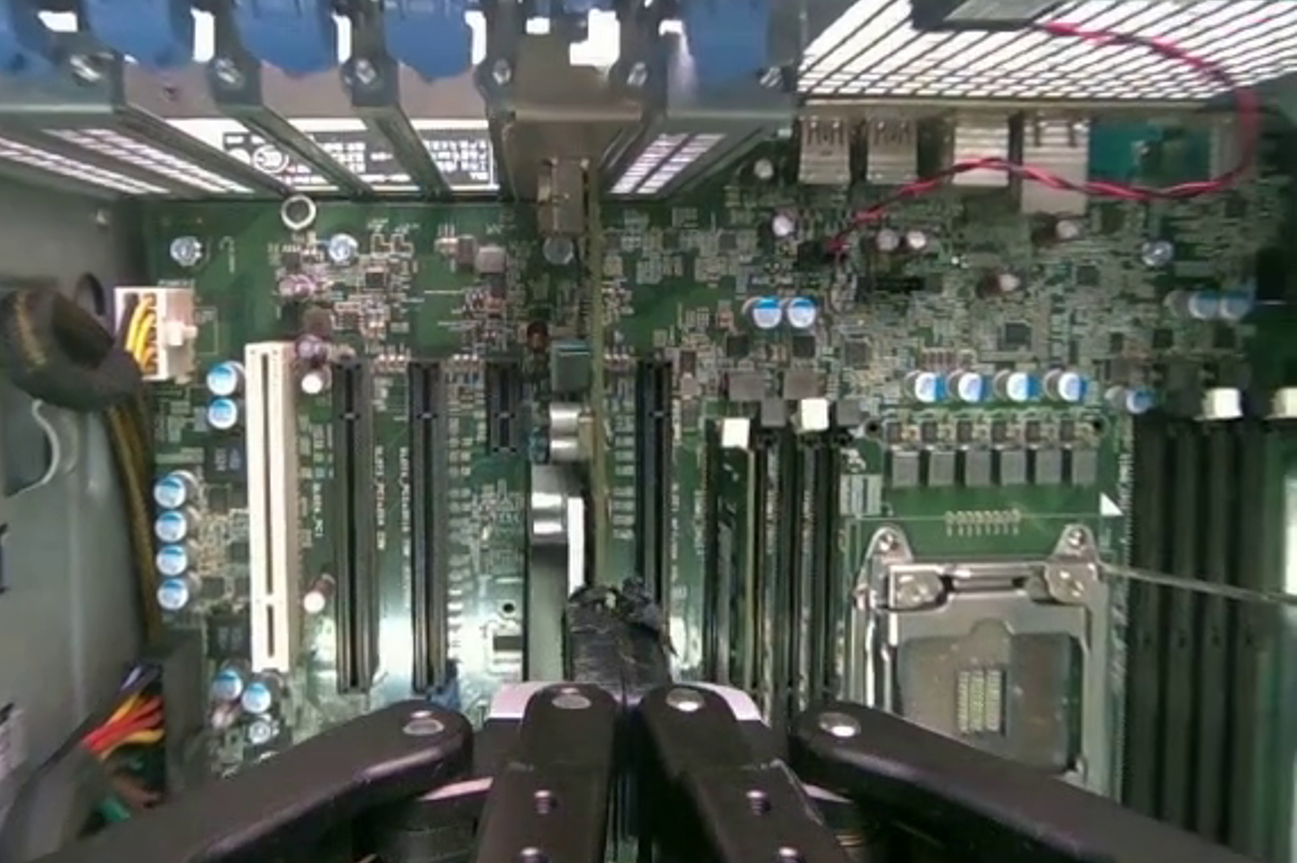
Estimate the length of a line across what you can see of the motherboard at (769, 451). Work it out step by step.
Physical size ≈ 27.3 cm
Endpoints: (157, 439), (1129, 459)
Size in the image = sqrt((1129 - 157)^2 + (459 - 439)^2) = 972 px
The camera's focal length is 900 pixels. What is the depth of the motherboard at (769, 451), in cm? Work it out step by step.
Distance = focal length * physical size / size in the image = 900 * 27.3 / 972 = 25.3 cm
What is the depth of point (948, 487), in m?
0.25
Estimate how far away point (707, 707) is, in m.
0.11
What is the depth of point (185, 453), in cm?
24.0
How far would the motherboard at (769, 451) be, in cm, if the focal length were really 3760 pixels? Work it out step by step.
Distance = focal length * physical size / size in the image = 3760 * 27.3 / 972 = 105.6 cm
